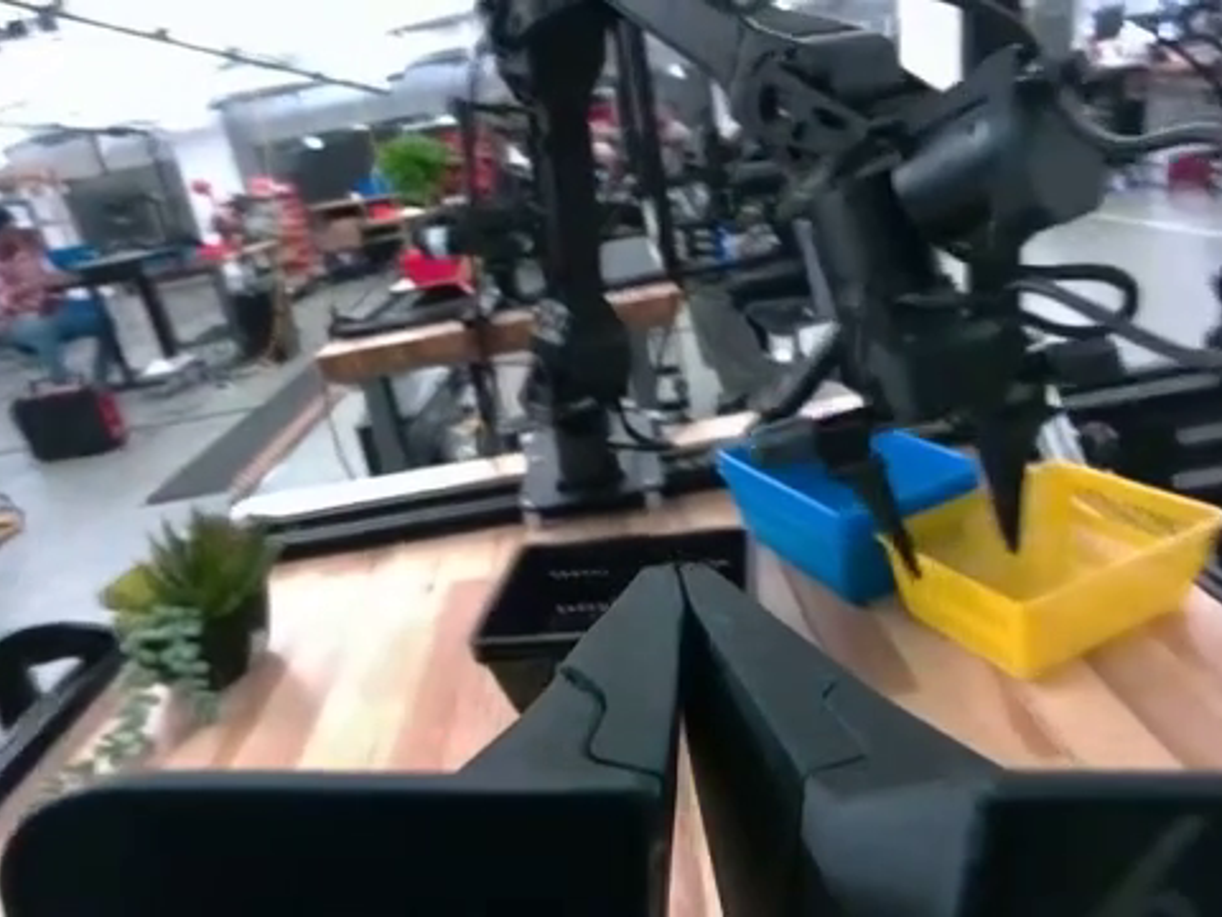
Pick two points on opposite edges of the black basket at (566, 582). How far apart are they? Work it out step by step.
True size ≈ 16.3 cm
Opposite edges: (474, 655), (708, 530)
Apparent size = √((708 - 474)² + (655 - 530)²) = 265 px
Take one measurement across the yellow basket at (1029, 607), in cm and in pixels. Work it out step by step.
True size ≈ 16.7 cm
Opposite edges: (923, 620), (1186, 497)
Apparent size = √((1186 - 923)² + (620 - 497)²) = 290 px
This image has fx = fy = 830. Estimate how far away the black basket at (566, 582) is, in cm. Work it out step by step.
Distance from the camera = focal length × true size / apparent size = 830 × 16.3 / 265 = 51.1 cm
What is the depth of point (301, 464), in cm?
352.4
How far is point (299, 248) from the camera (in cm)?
478.2
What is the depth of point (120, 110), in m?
4.546
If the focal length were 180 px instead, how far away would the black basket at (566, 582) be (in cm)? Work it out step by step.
Distance from the camera = focal length × true size / apparent size = 180 × 16.3 / 265 = 11.1 cm
